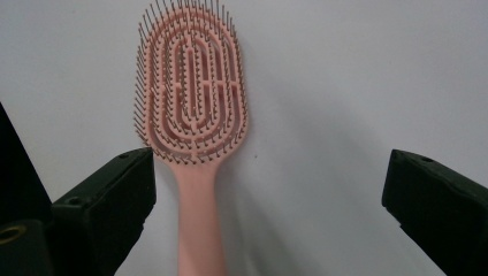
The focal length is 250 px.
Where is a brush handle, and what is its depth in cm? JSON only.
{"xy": [200, 250], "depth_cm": 13.1}
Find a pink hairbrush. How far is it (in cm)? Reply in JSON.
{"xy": [192, 120], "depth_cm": 16.0}
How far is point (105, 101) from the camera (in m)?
0.177
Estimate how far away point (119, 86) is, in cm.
18.0
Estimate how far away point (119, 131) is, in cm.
17.0
